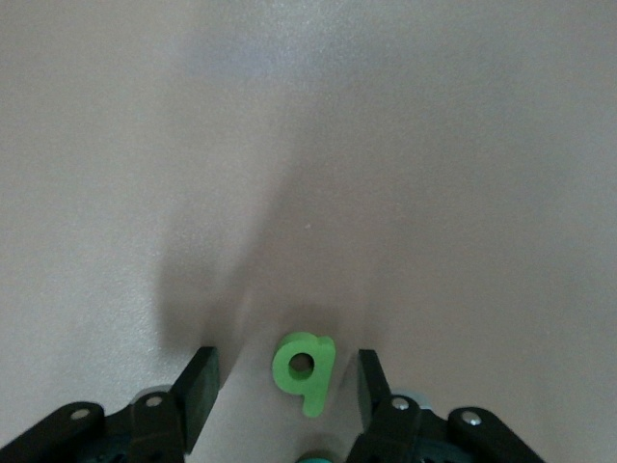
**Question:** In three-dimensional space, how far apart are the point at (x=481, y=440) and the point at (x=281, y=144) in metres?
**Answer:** Approximately 0.116 metres

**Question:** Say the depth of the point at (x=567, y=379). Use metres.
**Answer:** Approximately 0.171 metres

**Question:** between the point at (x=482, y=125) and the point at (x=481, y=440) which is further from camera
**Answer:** The point at (x=482, y=125)

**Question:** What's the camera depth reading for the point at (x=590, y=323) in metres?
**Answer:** Approximately 0.168 metres

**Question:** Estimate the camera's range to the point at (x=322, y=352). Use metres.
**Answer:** Approximately 0.149 metres

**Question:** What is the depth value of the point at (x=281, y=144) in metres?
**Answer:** Approximately 0.146 metres

